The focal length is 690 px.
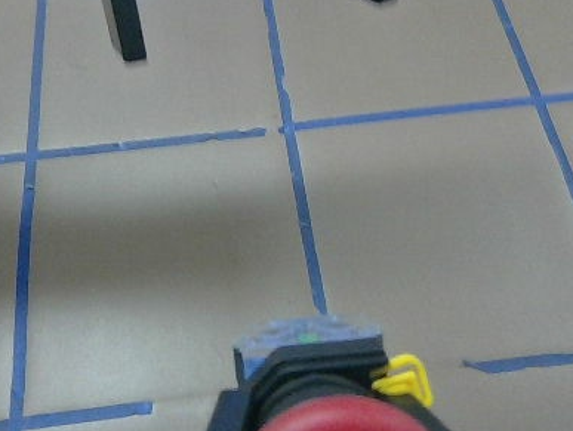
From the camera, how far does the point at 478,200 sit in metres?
0.60

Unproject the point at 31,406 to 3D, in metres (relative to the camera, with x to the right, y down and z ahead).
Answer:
(-0.187, 0.140, 0.507)

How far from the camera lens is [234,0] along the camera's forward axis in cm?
70.6

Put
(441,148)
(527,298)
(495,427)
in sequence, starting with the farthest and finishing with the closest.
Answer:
(441,148) → (527,298) → (495,427)

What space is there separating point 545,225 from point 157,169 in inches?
13.27

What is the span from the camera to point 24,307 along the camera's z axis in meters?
0.54

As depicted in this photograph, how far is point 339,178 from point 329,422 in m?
0.49

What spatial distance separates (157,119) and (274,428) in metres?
0.54

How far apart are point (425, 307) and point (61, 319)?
0.29m

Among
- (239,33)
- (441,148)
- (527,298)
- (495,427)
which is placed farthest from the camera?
(239,33)

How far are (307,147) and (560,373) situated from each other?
0.28 m

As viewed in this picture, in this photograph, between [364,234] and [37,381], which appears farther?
[364,234]

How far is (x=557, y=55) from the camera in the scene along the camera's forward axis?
683 millimetres

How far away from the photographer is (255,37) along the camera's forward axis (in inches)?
26.84

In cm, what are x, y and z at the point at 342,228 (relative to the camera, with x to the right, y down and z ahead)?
(4.7, 1.1, 58.4)

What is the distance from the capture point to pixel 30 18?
689 mm

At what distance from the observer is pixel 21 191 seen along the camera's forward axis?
591 mm

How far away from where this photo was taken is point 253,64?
2.184 feet

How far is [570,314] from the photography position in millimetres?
553

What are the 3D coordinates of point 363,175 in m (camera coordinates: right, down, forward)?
(0.068, -0.036, 0.610)

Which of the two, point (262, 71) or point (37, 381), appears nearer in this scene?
point (37, 381)

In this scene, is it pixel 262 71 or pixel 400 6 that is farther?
pixel 400 6

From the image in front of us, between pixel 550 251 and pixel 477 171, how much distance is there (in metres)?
0.09
